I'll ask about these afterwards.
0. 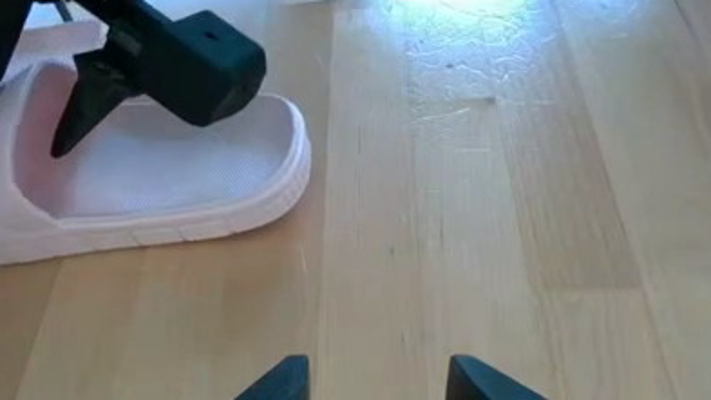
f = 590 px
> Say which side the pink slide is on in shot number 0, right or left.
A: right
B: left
B
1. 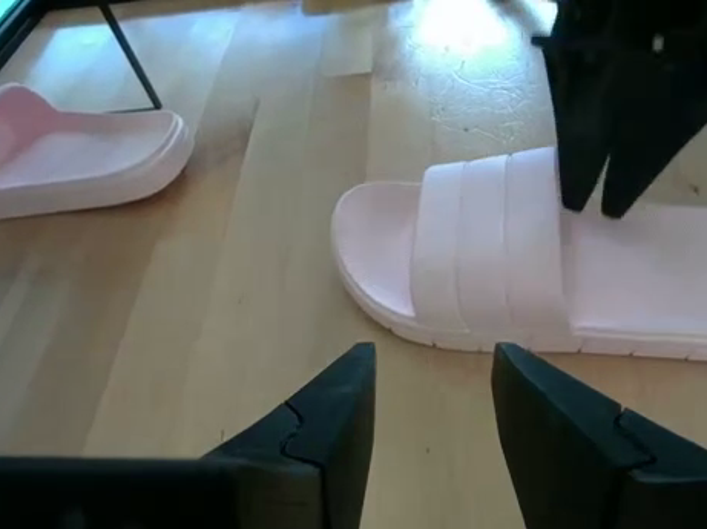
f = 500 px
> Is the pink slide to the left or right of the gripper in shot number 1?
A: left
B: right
A
